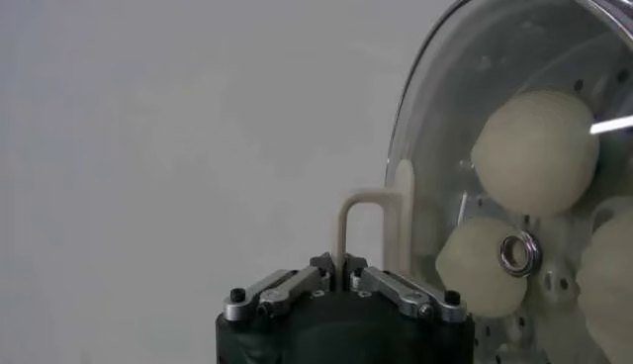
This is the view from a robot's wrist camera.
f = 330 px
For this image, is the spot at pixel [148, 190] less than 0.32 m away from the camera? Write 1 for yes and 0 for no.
0
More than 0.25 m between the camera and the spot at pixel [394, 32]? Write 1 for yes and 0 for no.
1
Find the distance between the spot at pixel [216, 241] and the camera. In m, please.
0.496 m
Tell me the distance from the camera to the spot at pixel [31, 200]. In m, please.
0.487 m
